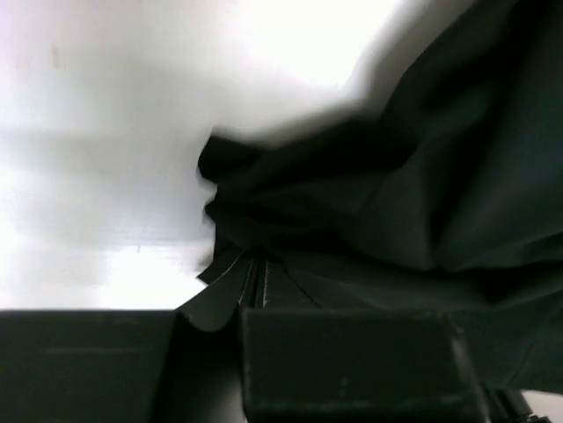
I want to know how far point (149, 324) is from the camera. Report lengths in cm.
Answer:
That's 3.3 cm.
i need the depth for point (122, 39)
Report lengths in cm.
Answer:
Somewhere near 8.9 cm.
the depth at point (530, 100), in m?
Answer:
Roughly 0.104 m.
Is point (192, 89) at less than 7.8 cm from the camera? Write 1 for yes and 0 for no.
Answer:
0
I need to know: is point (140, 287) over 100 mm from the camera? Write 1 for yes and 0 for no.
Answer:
1
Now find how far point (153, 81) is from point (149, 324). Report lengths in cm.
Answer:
Approximately 8.5 cm.
